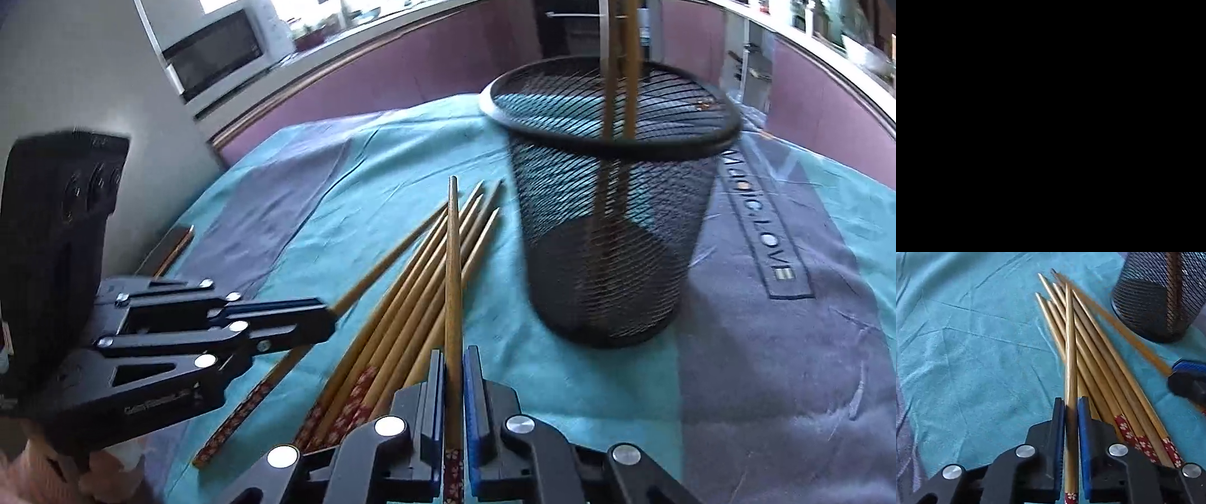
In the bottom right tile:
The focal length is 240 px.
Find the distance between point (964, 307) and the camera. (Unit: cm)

17.7 cm

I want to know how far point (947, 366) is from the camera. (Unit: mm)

150 mm

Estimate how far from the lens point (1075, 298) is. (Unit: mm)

192 mm

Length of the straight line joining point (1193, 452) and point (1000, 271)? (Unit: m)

0.220 m

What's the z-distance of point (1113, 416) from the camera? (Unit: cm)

14.2 cm

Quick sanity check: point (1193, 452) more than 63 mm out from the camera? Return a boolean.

true

